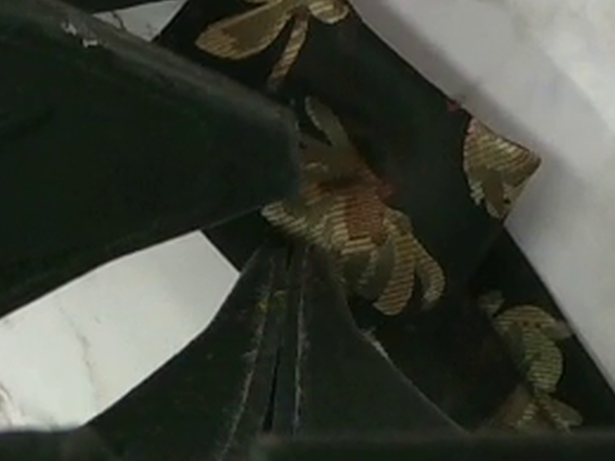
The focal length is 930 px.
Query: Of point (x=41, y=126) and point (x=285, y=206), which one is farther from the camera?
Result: point (x=285, y=206)
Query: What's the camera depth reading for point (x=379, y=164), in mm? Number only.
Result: 145
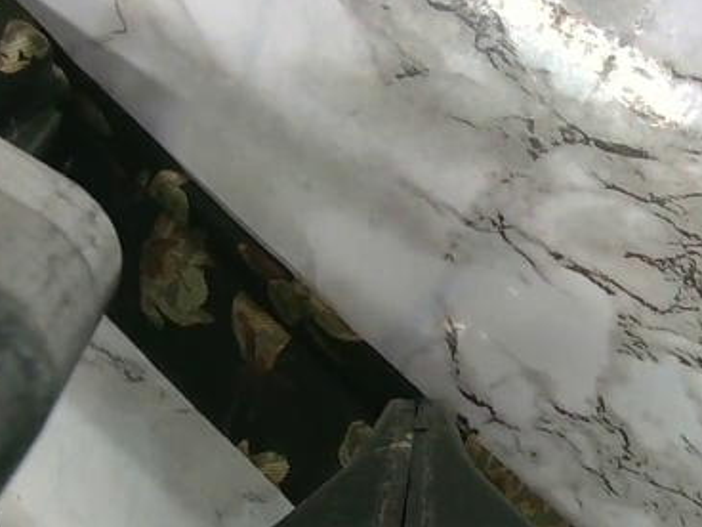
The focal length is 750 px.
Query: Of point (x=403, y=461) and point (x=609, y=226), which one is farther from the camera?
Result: point (x=609, y=226)
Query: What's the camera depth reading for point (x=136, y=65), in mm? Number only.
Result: 213
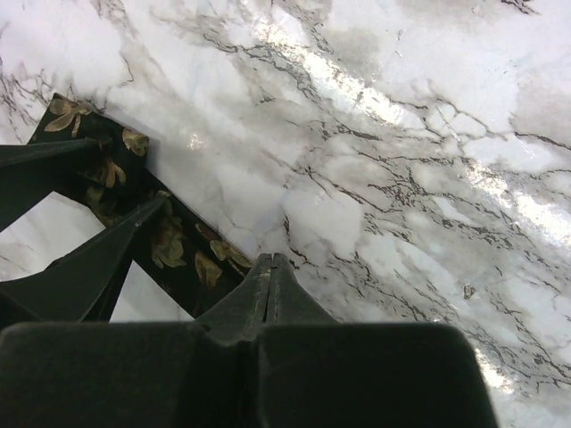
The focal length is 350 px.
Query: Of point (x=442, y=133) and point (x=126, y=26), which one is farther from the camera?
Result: point (x=126, y=26)
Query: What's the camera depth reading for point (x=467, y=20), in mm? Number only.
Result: 142
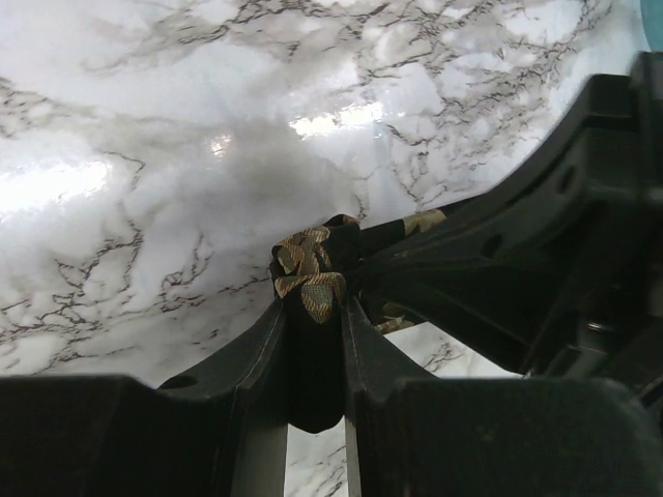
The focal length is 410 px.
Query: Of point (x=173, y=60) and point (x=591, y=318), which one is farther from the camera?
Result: point (x=173, y=60)
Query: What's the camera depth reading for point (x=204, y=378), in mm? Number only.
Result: 76
